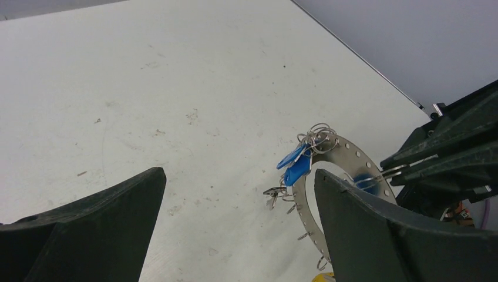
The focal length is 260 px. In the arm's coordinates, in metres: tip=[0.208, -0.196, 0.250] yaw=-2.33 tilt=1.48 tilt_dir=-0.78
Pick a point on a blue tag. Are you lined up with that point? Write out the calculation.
Blue tag: pixel (299, 168)
Going straight down, the gripper lands at: (195, 252)
Error right in the picture ≈ 0.072 m
Error up in the picture ≈ 0.045 m
Picture right, in the arm's axes = (cos(yaw), sin(yaw)) = (cos(-2.33), sin(-2.33)) = (-0.688, -0.725)
Picture up, in the arm's axes = (-sin(yaw), cos(yaw)) = (0.725, -0.688)
Move = error right · picture right + error up · picture up = 0.072 · (-0.688, -0.725) + 0.045 · (0.725, -0.688) = (-0.017, -0.083) m
Target = tip + move = (0.208, -0.196) + (-0.017, -0.083) = (0.191, -0.279) m
Distance to move = √((-0.017)² + (-0.083)²) = 0.085 m
Lined up (within 0.02 m)? 0.085 ≥ 0.02, so no
